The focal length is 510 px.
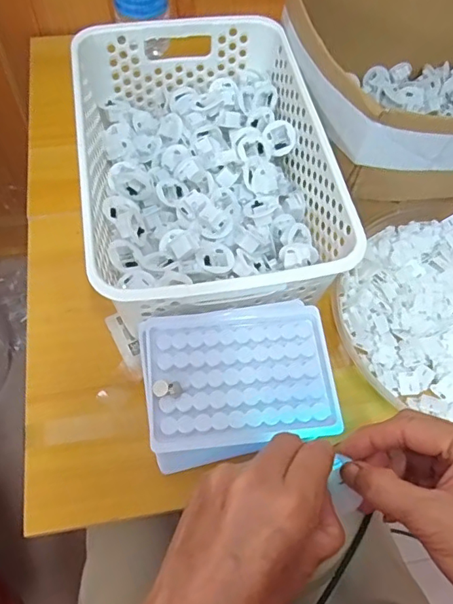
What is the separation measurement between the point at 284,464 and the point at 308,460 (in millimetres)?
12

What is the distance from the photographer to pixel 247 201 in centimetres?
47.7

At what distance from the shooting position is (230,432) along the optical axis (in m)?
0.345

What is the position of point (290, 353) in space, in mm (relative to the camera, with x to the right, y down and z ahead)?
(47, 38, 372)

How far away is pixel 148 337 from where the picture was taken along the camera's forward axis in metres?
0.371

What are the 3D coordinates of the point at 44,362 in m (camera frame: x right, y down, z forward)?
(-0.160, 0.053, 0.445)

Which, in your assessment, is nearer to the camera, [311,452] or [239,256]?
[311,452]

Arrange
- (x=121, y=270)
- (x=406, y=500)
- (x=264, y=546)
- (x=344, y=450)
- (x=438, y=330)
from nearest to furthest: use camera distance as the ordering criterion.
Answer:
(x=264, y=546), (x=406, y=500), (x=344, y=450), (x=121, y=270), (x=438, y=330)

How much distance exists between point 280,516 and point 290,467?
0.028 m

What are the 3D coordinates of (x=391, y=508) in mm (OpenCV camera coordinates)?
(81, 102, 251)

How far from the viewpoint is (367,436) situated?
279mm

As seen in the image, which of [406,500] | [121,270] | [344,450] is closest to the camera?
[406,500]

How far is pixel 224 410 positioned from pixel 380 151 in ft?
0.833

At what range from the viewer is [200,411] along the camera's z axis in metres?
0.350

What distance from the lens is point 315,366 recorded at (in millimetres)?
368

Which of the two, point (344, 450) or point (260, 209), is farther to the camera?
point (260, 209)

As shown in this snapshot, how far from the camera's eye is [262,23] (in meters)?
0.503

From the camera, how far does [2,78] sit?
28.15 inches

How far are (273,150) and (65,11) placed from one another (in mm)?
365

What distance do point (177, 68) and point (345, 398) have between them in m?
0.382

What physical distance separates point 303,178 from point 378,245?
0.097 m

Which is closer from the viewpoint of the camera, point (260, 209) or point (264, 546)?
point (264, 546)

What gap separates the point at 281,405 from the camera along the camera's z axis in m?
0.354
